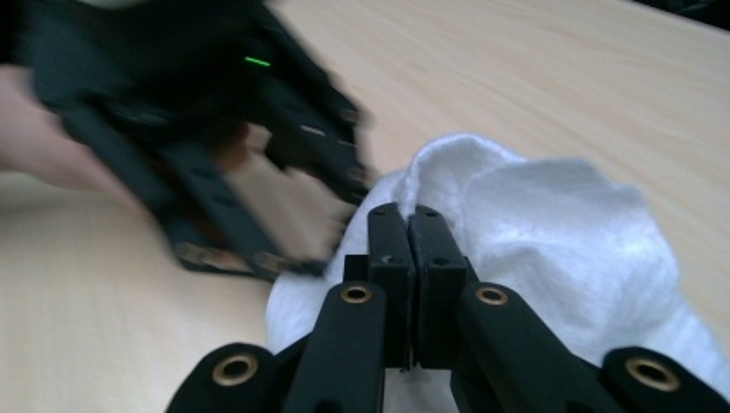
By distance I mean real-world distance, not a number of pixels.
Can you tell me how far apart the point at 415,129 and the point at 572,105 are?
0.389 feet

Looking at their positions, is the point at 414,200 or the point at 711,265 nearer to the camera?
the point at 414,200

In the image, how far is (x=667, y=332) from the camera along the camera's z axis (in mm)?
130

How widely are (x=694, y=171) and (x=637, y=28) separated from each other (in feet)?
0.644

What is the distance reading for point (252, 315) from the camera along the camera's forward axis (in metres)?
0.177

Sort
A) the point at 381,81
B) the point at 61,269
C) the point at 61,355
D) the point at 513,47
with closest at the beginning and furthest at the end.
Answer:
the point at 61,355 < the point at 61,269 < the point at 381,81 < the point at 513,47

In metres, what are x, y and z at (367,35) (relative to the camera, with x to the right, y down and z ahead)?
(0.003, -0.165, 0.361)

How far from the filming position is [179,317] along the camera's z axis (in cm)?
17.8

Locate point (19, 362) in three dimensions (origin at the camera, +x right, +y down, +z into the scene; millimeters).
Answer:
(-155, 70, 167)

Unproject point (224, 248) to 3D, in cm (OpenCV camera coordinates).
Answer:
(-4.3, 1.3, 11.4)

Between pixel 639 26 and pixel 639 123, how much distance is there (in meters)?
0.158

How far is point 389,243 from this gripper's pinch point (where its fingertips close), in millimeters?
30

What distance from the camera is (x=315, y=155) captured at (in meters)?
0.135

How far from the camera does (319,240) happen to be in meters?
0.205

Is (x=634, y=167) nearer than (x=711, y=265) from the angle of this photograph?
No

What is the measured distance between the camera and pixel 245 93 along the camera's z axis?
12.9cm

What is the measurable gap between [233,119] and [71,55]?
0.052 meters

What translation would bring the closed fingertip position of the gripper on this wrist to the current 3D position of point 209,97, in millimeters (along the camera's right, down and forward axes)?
(-59, -42, 8)

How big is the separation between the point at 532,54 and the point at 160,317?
1.108 ft

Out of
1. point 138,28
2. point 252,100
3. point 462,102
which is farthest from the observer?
point 462,102

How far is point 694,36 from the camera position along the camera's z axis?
33.1 cm

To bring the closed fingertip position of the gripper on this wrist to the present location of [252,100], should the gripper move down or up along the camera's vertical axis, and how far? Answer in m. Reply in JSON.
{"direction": "up", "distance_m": 0.043}

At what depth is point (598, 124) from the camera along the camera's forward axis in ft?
0.843

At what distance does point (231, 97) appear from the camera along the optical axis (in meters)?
0.128

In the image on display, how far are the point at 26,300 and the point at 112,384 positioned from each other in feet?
0.243

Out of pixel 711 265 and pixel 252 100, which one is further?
pixel 711 265

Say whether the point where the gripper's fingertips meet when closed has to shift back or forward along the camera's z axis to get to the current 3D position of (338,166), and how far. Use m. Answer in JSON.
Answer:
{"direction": "forward", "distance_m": 0.021}
